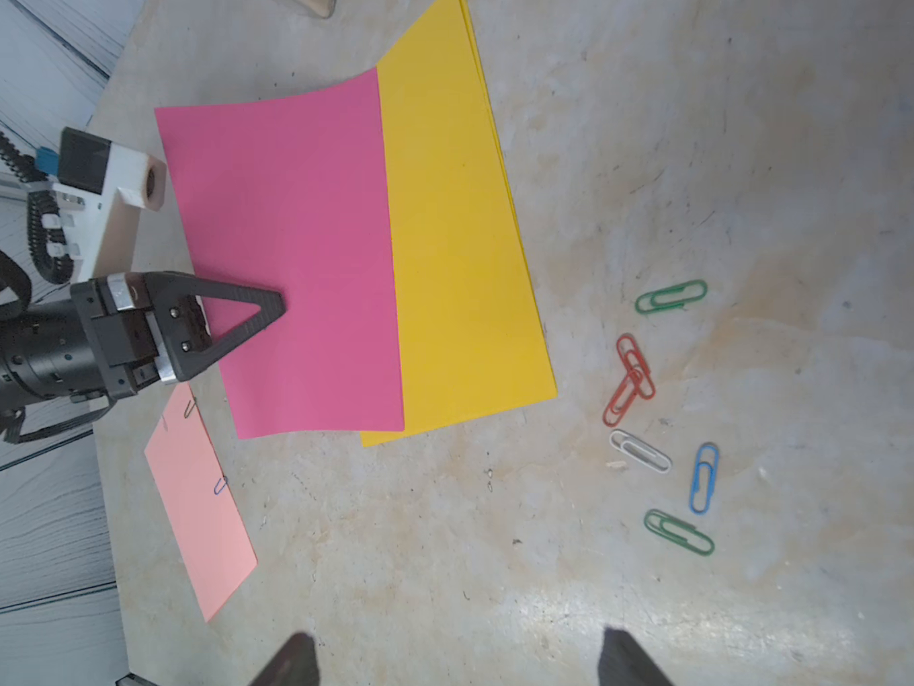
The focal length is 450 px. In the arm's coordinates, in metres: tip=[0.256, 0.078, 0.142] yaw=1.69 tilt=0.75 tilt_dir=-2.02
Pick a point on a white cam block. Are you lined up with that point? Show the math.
White cam block: at (111, 189)
Where the gripper would land if lowered straight down: (650, 486)
Offset right in the image ≈ -0.269 m
Offset up in the image ≈ 0.138 m
Image right, in the arm's axes = (cos(yaw), sin(yaw)) = (cos(1.69), sin(1.69)) = (-0.119, 0.993)
Image up, in the arm's axes = (-sin(yaw), cos(yaw)) = (-0.993, -0.119)
Move = offset right × image right + offset up × image up = -0.269 × (-0.119, 0.993) + 0.138 × (-0.993, -0.119) = (-0.105, -0.284) m
New position = tip + move = (0.256, 0.078) + (-0.105, -0.284) = (0.151, -0.206) m
Distance to move = √((-0.105)² + (-0.284)²) = 0.303 m
Lined up (within 0.02 m)? 0.303 ≥ 0.02, so no
